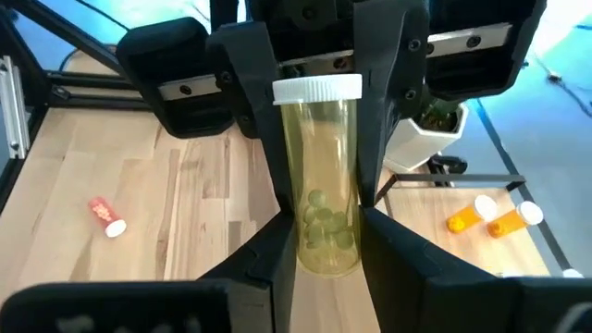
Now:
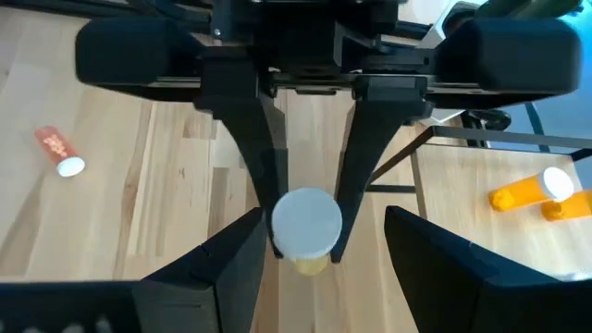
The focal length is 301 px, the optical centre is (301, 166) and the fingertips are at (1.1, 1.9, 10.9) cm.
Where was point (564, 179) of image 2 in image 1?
[490, 203]
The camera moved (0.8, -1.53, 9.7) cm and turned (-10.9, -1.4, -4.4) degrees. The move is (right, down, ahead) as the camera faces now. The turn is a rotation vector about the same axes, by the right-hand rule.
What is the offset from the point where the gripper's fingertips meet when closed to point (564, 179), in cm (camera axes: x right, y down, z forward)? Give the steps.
Match in image 1: (490, 203)
Lens distortion: small
Without the rotation = (490, 203) rotated by (10.9, 1.4, 4.4) degrees = (497, 160)
Parallax in x = 497 - 564 = -67 px
Pixels from centre = 497 - 301 = 196 px
Depth = (focal length × move right - pixels from centre × move ahead) / parallax = (301 × 0.8 - 196 × 9.7) / (-67) = (240.8 - 1901.2) / (-67) = -1660.4 / (-67) = 24.8 cm
Right of the camera ≈ 22.0 cm
Down from the camera ≈ 1.1 cm
Offset = (right, down, depth) - fingertips = (22.0, 1.1, 24.8) - (1.1, 1.9, 10.9) = (20.9, -0.8, 13.9) cm
Between the fingers? no
